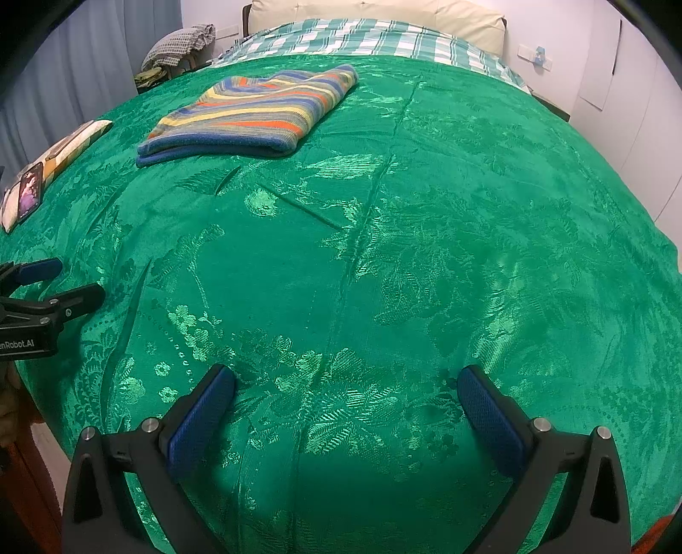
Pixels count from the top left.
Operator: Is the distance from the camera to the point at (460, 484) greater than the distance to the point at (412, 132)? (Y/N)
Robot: N
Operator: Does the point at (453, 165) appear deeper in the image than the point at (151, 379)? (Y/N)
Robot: Y
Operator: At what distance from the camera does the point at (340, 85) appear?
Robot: 9.9 inches
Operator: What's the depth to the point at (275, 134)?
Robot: 6.8 inches
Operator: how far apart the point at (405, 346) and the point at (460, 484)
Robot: 2.4 inches
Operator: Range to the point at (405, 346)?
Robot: 4.1 inches
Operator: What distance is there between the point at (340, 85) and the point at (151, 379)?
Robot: 13.6 inches
